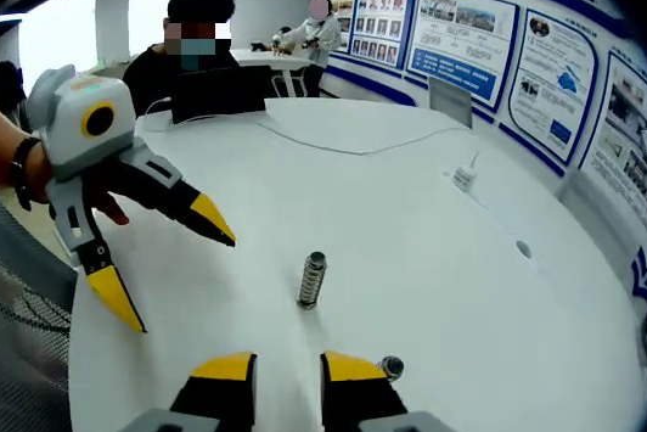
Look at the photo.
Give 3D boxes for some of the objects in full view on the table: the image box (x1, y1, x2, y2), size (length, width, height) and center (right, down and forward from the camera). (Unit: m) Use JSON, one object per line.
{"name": "small metal cylinder", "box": [298, 252, 327, 309], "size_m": [0.015, 0.009, 0.058], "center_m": [-0.009, 0.052, 0.190]}

